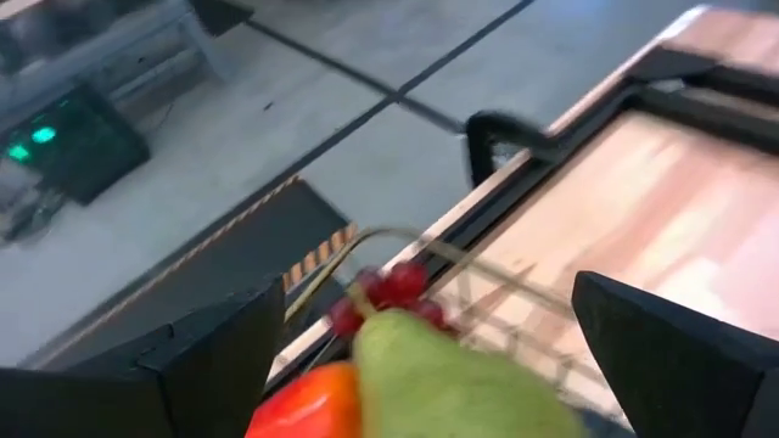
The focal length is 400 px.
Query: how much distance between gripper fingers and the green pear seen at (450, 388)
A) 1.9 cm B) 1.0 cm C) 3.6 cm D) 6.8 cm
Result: C)
